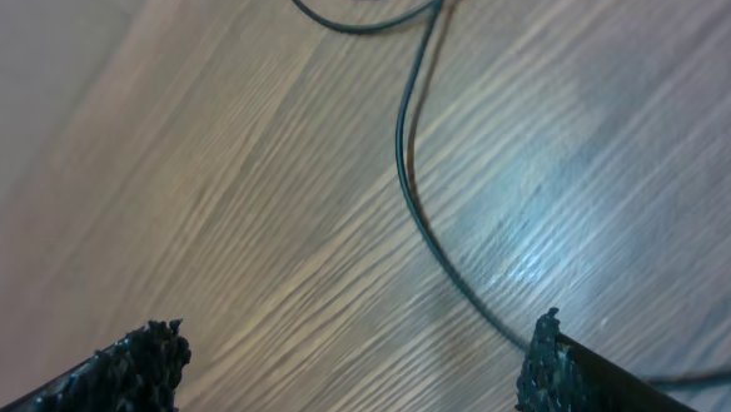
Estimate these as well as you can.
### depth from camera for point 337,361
About 26 cm.

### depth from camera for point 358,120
About 28 cm.

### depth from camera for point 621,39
About 21 cm.

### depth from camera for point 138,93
About 41 cm.

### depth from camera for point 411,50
About 27 cm.

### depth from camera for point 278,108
About 32 cm.

